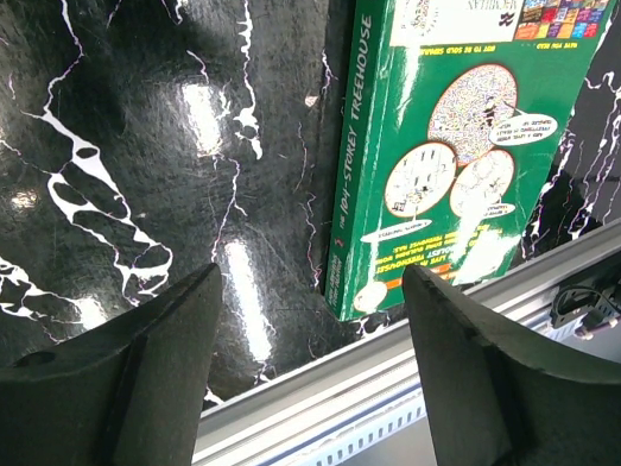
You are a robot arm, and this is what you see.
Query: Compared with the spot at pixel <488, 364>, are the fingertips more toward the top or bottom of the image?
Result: The fingertips are nearer the top of the image than the spot at pixel <488, 364>.
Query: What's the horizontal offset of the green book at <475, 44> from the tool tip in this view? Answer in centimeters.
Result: Looks like 7.0 cm to the right.
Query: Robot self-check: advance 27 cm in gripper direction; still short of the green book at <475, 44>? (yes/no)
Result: No.
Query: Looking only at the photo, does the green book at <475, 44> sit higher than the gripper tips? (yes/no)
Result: Yes.
